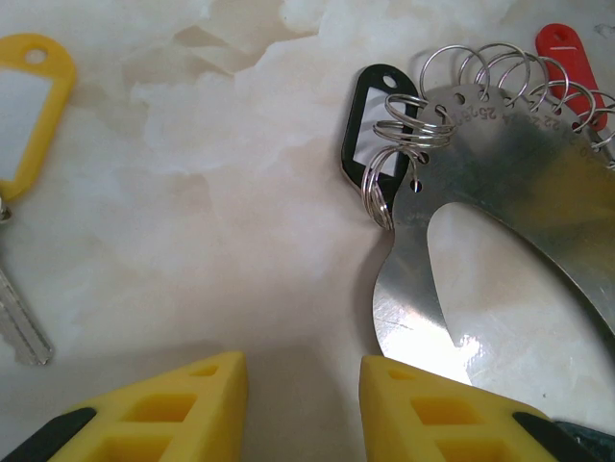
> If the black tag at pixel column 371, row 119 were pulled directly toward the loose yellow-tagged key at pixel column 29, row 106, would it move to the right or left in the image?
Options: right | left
left
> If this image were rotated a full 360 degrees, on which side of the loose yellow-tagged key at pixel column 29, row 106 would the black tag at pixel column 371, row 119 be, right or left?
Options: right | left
right
